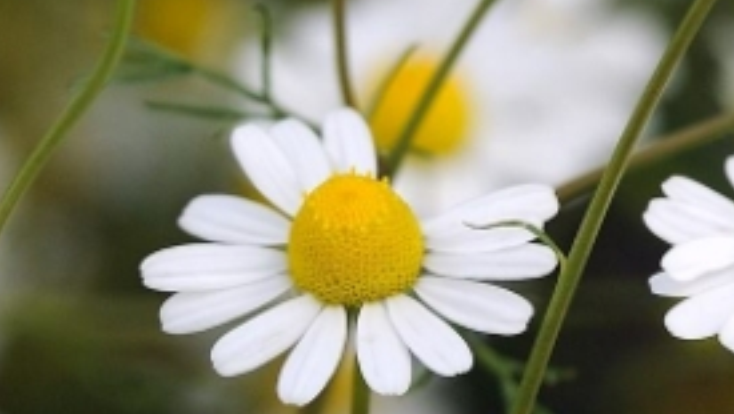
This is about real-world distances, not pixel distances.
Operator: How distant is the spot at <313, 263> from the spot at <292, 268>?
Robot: approx 0.1 inches
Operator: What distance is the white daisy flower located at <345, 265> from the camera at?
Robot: It's roughly 6.5 inches from the lens.
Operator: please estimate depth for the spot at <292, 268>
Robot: About 6.6 inches from the camera.
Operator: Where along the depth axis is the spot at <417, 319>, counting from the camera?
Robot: 6.5 inches, roughly.
